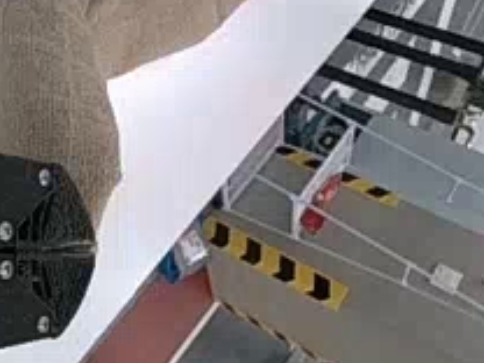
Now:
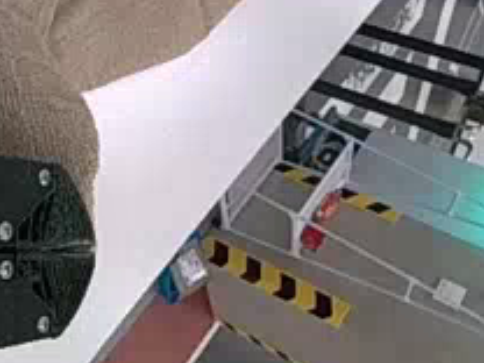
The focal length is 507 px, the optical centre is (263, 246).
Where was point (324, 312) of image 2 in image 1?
[322, 295]
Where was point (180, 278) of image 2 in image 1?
[181, 257]
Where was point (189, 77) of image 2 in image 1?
[200, 67]
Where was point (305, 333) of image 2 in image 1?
[303, 315]
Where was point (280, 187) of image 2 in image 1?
[281, 170]
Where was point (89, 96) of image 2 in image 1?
[110, 85]
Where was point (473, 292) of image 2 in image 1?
[469, 277]
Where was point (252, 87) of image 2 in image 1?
[259, 75]
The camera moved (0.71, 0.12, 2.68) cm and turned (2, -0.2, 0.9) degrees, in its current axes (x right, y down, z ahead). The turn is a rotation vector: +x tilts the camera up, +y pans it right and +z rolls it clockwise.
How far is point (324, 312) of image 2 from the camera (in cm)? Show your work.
Match in image 1: (322, 295)
Lens distortion: small
Without the rotation = (322, 295) rotated by (-2, 0.2, -0.9) degrees = (325, 312)
Shift in x = 325 − 324 = 1 px, too small to triangulate
Estimated depth ≈ 230.2 cm
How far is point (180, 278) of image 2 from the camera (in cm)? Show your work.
Match in image 1: (181, 257)
Lens distortion: small
Without the rotation = (181, 257) rotated by (-2, 0.2, -0.9) degrees = (183, 276)
Shift in x = 183 − 180 = 3 px, too small to triangulate
Estimated depth ≈ 224.6 cm
